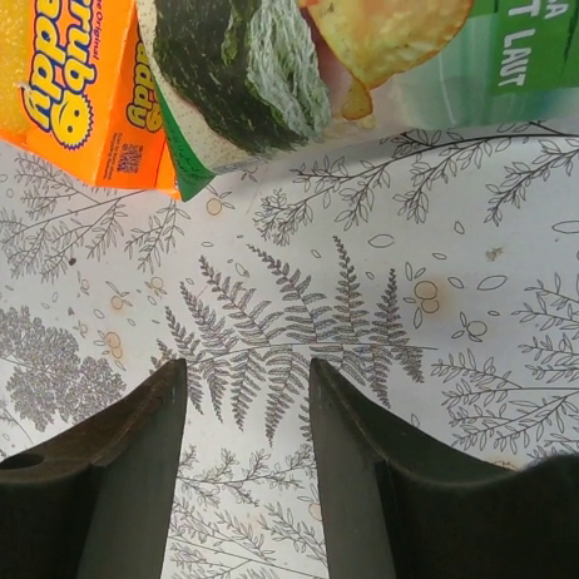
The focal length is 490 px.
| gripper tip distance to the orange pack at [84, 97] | 5.7 in |
